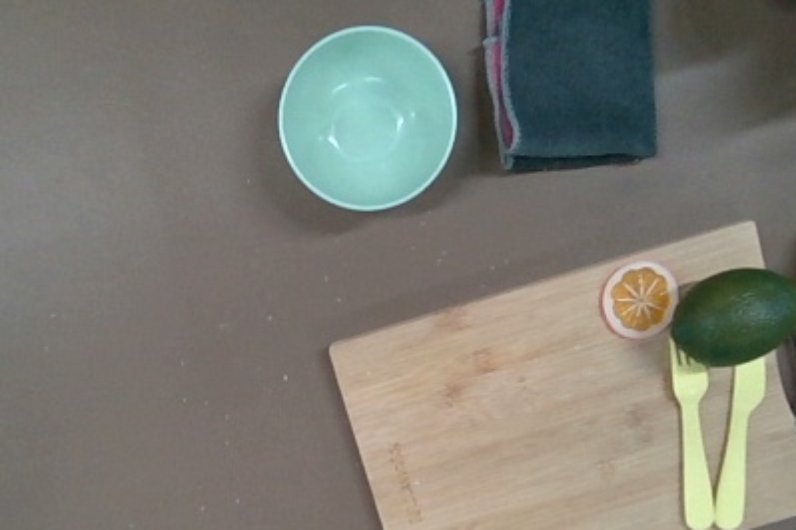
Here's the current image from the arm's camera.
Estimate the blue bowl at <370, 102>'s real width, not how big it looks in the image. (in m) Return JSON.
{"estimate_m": 0.119}
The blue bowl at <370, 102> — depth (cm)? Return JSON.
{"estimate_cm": 55.0}
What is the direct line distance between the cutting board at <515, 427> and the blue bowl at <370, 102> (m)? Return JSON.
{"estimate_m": 0.266}
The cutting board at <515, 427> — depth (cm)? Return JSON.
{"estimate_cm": 59.6}
